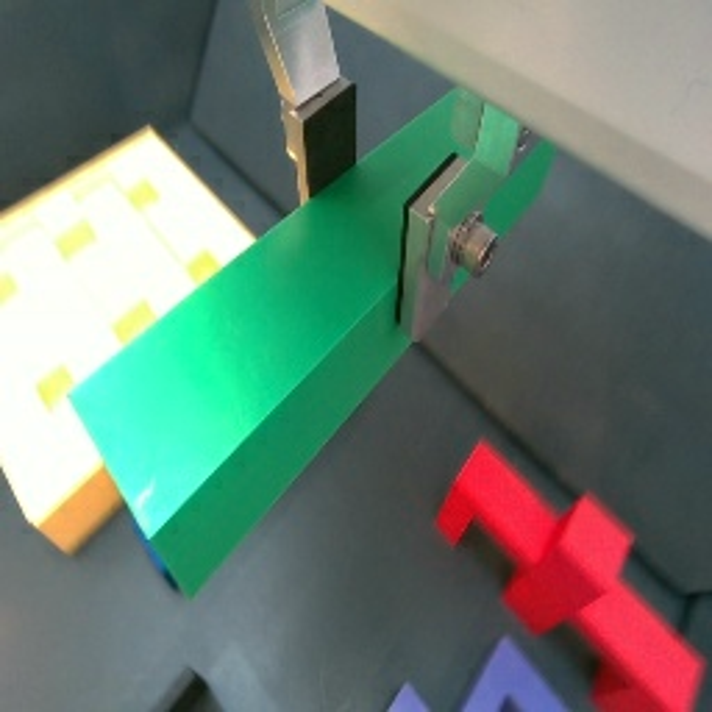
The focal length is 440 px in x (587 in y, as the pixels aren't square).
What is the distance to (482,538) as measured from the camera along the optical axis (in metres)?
0.346

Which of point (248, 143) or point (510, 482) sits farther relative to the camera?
point (248, 143)

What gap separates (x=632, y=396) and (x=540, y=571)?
0.142m

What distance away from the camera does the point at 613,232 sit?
335 millimetres

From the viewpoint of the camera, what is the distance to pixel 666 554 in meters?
0.332

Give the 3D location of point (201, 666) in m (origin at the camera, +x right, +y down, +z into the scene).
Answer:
(-0.100, 0.160, 0.295)

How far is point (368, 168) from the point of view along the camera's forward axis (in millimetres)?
170

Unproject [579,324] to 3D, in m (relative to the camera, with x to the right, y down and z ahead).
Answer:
(0.189, -0.019, 0.351)

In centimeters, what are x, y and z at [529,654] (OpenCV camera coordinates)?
(13.1, 16.2, 31.0)

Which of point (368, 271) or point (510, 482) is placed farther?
point (510, 482)

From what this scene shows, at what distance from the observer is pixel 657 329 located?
32.4 centimetres

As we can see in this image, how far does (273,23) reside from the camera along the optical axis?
0.131m

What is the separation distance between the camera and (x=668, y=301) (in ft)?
1.049

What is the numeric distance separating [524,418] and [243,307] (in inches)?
12.23

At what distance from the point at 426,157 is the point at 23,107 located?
45.2 centimetres

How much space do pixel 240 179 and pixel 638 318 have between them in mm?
422

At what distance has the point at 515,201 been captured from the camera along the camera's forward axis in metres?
0.200

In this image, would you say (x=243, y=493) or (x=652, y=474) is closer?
(x=243, y=493)

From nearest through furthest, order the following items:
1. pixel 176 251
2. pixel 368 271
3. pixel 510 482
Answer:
pixel 368 271 → pixel 510 482 → pixel 176 251

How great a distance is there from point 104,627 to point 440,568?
0.805ft

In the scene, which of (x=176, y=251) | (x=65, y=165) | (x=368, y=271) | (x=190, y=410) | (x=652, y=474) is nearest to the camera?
(x=190, y=410)

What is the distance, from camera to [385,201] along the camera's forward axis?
159 mm

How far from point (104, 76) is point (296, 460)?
48.6cm
